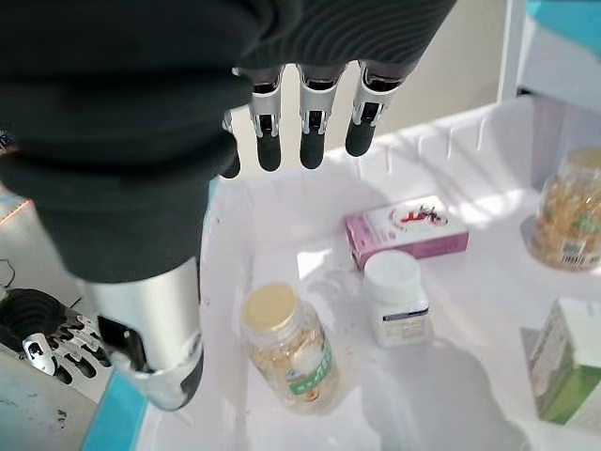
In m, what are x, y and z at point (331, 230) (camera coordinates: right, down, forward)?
(0.041, 0.003, 0.340)

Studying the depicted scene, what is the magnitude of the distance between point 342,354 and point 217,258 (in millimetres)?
134

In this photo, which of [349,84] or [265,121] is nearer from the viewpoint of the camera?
[265,121]

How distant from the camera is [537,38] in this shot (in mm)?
272

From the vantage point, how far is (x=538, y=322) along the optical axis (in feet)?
0.711

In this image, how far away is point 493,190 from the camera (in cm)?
31.8

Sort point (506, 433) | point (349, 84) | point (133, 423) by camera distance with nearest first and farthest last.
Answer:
point (133, 423) → point (506, 433) → point (349, 84)

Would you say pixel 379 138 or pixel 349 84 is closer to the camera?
pixel 379 138

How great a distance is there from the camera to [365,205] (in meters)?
0.336

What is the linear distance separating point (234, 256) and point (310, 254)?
0.085 metres

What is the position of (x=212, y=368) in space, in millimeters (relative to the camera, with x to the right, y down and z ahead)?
(-56, 95, 196)

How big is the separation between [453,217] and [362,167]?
0.106 meters

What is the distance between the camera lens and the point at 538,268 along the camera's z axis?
252 millimetres

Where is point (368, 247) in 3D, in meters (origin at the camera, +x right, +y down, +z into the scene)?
(0.073, 0.020, 0.289)

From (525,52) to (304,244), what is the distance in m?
0.304

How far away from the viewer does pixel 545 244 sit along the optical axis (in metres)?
0.249

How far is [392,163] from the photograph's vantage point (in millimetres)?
315

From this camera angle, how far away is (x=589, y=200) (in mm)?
219

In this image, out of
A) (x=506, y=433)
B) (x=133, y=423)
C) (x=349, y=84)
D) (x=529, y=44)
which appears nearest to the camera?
(x=133, y=423)

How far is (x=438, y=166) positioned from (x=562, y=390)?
8.67 inches

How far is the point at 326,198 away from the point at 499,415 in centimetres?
23.5

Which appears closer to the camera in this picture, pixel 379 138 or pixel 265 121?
pixel 265 121

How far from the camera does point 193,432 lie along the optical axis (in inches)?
6.15
